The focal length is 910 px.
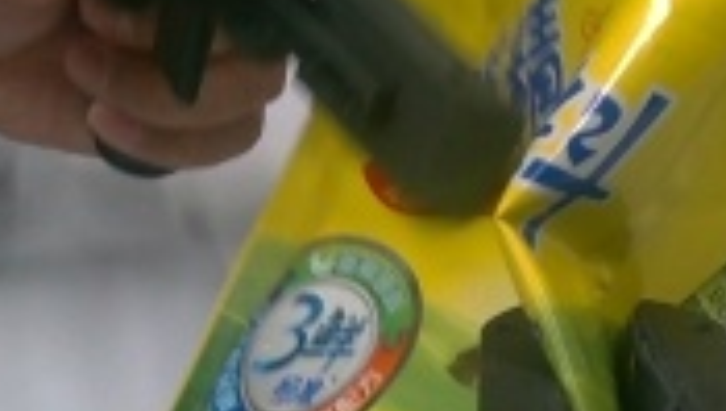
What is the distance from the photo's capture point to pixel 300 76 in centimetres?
15.3

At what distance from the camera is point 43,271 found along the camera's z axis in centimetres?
28.5

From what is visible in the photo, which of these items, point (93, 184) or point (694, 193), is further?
point (93, 184)

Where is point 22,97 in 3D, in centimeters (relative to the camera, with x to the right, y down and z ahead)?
(-7.8, -2.4, 23.3)

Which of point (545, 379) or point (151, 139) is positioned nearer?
point (545, 379)

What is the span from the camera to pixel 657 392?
8.0 centimetres

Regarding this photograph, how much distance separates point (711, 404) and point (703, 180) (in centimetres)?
2.8

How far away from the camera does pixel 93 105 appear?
0.749 ft

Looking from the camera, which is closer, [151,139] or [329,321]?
[329,321]

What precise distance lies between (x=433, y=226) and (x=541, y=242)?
1.36 inches

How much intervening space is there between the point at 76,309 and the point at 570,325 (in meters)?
0.205

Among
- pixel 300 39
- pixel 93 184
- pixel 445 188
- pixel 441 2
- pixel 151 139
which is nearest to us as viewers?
pixel 445 188

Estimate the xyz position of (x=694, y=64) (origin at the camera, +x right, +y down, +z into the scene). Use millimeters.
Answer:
(31, -14, 84)

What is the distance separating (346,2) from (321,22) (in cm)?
1.2

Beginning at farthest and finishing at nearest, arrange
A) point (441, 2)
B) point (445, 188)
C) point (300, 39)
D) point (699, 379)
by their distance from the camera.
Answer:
point (441, 2) > point (300, 39) > point (445, 188) > point (699, 379)

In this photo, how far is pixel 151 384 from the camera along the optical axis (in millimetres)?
239

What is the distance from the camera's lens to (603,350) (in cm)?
9.3

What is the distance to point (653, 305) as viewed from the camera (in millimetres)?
100

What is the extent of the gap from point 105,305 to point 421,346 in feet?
0.550

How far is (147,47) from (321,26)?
2.93 inches

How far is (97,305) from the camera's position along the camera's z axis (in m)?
0.269

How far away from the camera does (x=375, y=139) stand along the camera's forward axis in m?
0.135

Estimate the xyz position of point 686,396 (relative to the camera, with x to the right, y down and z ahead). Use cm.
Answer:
(2.9, 1.7, 7.8)
